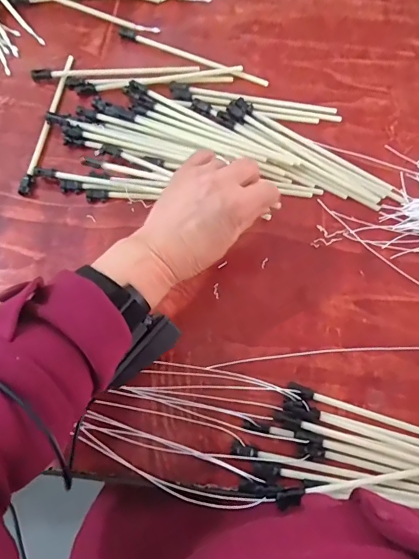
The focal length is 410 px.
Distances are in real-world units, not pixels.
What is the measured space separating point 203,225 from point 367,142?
0.271 m

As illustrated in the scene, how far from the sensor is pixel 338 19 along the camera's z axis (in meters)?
0.545

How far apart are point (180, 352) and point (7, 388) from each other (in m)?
0.180

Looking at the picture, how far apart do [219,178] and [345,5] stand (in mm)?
411

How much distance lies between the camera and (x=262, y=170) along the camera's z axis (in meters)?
0.455

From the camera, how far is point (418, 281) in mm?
421

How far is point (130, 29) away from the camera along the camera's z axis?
1.726ft

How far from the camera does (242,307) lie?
15.82 inches

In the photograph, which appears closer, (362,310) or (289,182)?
(362,310)

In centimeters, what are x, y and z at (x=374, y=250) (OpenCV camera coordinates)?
(17.1, -3.0, 43.1)

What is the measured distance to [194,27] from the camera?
20.96 inches

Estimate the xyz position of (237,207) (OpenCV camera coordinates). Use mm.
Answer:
(21, -54, 313)

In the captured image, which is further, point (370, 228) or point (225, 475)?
point (370, 228)

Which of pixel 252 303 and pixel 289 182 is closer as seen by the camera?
pixel 252 303

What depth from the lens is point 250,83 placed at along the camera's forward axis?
0.501 meters

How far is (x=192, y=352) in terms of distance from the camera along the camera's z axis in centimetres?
39.0

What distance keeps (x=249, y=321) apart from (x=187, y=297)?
66 millimetres

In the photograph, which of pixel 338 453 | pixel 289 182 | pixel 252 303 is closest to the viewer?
pixel 338 453

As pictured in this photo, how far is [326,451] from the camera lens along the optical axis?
35.4 centimetres

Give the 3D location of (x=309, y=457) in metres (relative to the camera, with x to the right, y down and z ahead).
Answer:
(0.086, 0.152, 0.356)

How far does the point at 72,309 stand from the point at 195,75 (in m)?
0.364

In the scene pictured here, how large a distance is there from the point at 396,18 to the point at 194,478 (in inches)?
23.70

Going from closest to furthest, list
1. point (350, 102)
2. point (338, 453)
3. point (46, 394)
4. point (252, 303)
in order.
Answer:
point (46, 394) < point (338, 453) < point (252, 303) < point (350, 102)
